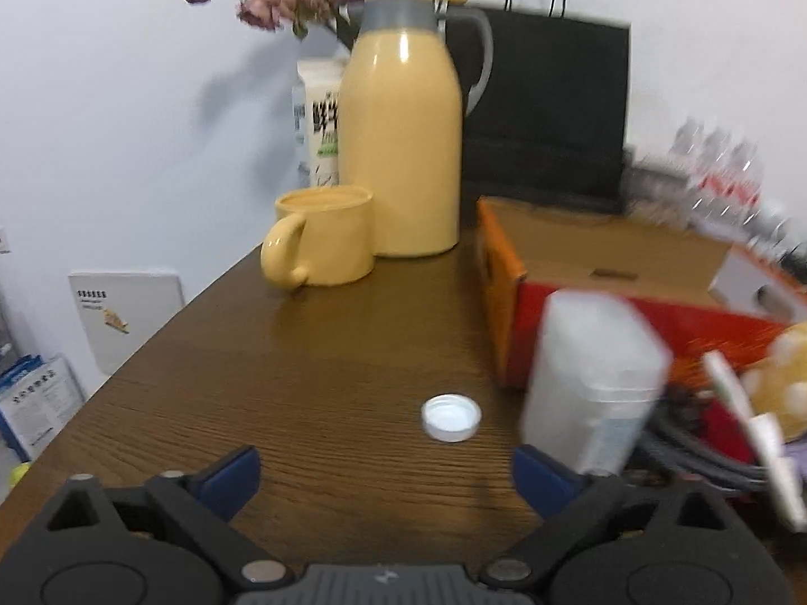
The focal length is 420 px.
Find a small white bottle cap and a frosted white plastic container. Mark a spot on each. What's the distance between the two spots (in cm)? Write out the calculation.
Small white bottle cap: at (451, 417), depth ≈ 22.4 cm
Frosted white plastic container: at (592, 380), depth ≈ 14.5 cm
Gap in the image plane ≈ 5.0 cm
Depth gap = 22.4 - 14.5 = 7.9 cm
Total distance = √(gap in the image plane² + depth gap²) = √(5.0² + 7.9²) = 9.3 cm
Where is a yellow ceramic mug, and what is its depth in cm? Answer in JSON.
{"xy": [323, 235], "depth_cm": 36.2}
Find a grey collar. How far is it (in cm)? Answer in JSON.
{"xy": [398, 14], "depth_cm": 33.2}
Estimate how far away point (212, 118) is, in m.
0.644
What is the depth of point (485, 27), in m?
0.347
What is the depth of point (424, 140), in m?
0.390
